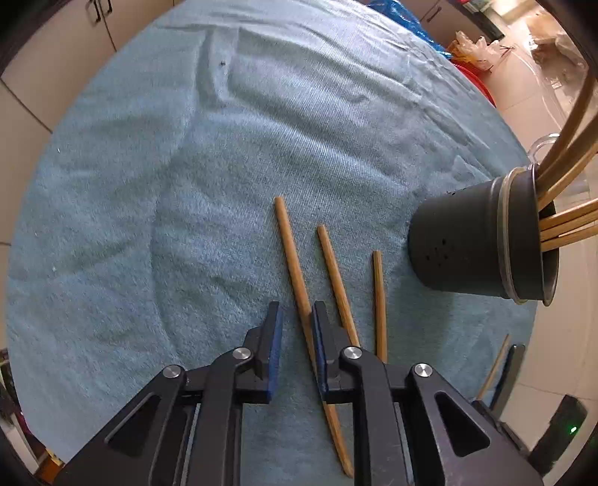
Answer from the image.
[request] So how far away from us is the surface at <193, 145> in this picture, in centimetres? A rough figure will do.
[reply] 12 cm
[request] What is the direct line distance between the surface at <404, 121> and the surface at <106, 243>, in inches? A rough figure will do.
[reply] 10 in
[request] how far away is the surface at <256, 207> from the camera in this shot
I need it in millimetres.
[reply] 129 mm
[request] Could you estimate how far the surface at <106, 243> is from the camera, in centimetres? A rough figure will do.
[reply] 10 cm
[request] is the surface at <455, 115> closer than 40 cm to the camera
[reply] Yes
